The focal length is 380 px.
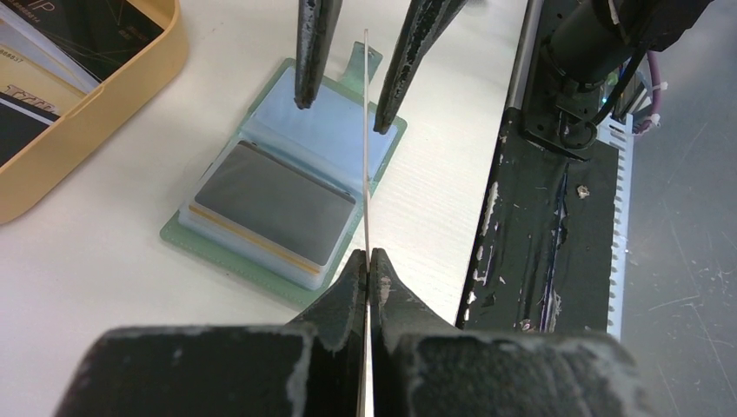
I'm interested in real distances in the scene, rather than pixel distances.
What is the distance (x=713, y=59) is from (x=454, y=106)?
0.357m

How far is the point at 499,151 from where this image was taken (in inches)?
12.27

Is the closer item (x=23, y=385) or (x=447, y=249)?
(x=23, y=385)

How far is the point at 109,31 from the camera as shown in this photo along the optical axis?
0.229m

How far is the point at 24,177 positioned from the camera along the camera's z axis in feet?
0.617

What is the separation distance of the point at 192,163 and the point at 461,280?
0.648 ft

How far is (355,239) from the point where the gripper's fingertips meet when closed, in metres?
0.106

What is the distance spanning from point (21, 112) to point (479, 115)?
0.306m

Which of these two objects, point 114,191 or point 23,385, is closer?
point 23,385

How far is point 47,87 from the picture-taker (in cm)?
22.2

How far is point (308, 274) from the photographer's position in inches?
8.81

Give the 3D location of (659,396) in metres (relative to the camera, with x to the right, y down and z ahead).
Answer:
(0.211, 0.138, 0.275)

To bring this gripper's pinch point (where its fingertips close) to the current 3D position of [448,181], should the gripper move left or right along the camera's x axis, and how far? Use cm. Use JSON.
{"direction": "right", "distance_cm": 5.8}

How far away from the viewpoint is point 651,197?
0.337m

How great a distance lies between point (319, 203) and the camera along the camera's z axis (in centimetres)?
24.1

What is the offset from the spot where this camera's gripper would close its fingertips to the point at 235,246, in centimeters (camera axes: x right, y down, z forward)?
(-8.0, 0.3, 7.2)

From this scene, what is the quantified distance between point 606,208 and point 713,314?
12.6 centimetres

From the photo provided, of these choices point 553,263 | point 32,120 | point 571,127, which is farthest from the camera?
point 571,127

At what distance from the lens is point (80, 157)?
216 millimetres

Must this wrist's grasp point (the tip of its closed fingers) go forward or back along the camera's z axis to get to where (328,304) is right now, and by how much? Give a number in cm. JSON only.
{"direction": "back", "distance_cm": 6.1}

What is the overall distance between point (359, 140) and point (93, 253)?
177 millimetres

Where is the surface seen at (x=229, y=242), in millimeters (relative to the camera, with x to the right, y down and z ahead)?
(-86, 19, 220)

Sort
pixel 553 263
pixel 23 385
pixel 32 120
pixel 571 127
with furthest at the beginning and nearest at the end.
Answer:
pixel 571 127
pixel 553 263
pixel 32 120
pixel 23 385

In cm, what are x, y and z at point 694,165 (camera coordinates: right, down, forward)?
(31.5, -4.4, 36.6)

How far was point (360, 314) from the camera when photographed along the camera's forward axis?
0.083m

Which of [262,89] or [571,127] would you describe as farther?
[571,127]

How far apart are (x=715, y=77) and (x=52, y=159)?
24.04 inches
